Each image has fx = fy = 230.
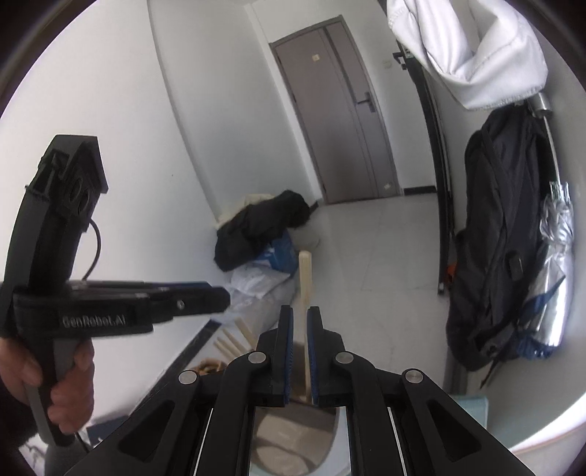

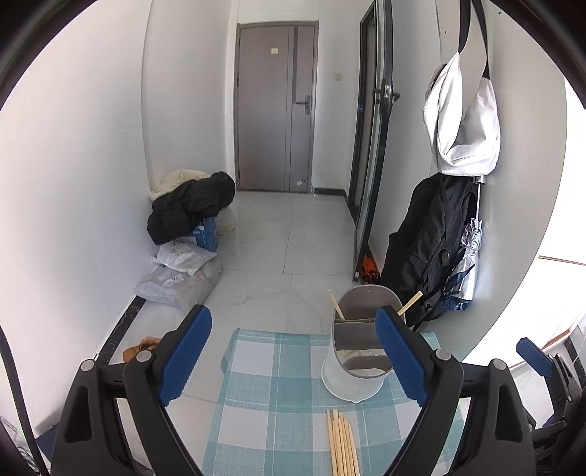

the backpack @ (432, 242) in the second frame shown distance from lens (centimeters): 45
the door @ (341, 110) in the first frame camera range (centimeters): 187
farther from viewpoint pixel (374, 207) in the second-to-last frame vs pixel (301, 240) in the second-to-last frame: pixel (374, 207) in the second-to-last frame
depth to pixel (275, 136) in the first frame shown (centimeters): 184
